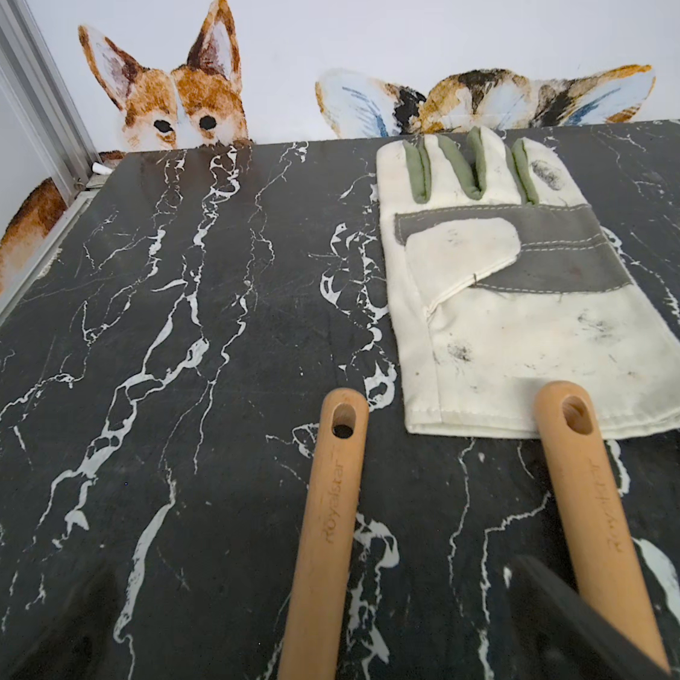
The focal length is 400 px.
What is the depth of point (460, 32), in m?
0.327
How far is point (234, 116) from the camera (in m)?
0.386
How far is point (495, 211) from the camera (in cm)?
25.9
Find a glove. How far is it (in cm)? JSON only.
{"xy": [518, 306], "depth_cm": 21.4}
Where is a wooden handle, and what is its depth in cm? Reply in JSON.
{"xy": [305, 678], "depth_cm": 12.2}
